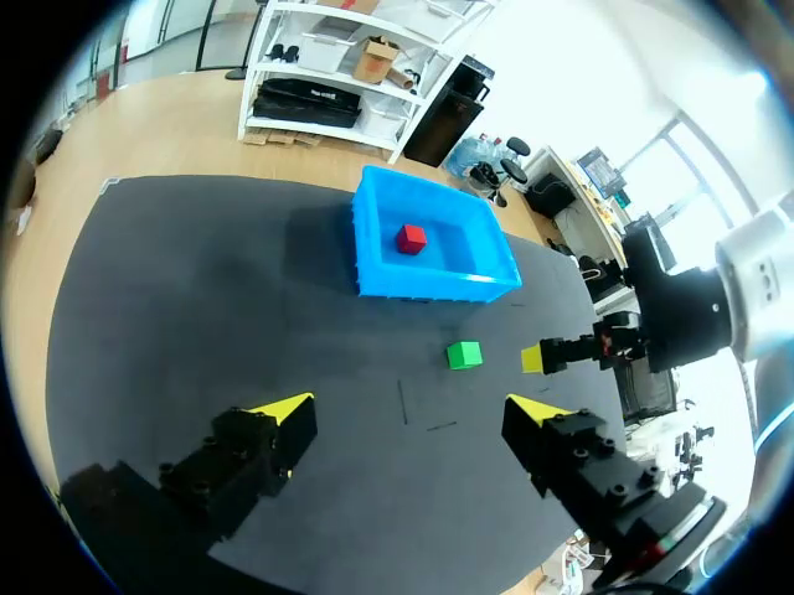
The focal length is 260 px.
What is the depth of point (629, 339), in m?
0.130
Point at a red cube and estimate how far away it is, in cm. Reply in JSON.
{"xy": [410, 237], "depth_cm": 33.9}
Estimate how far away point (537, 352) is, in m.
0.191
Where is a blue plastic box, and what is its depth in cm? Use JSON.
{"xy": [371, 254], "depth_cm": 25.8}
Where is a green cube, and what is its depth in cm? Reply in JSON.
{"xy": [465, 355], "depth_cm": 30.3}
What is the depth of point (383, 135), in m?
1.539
